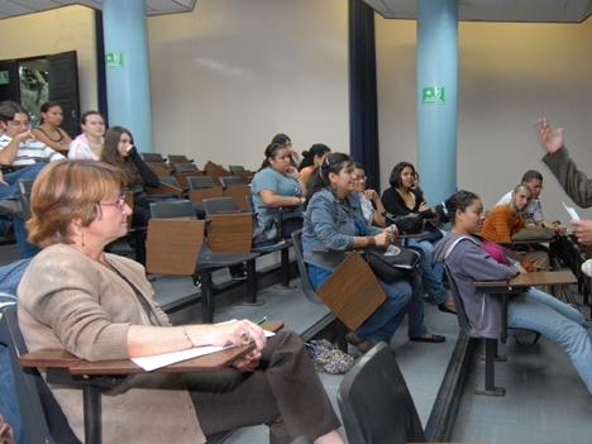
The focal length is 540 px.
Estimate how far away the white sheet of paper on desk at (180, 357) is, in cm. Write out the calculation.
Edge pixels: (134, 364), (231, 347)
True size ≈ 24.2 cm
Size in the image = √((231 − 134)² + (364 − 347)²) = 98 px
Depth = focal length × true size / size in the image = 540 × 24.2 / 98 = 133.3 cm
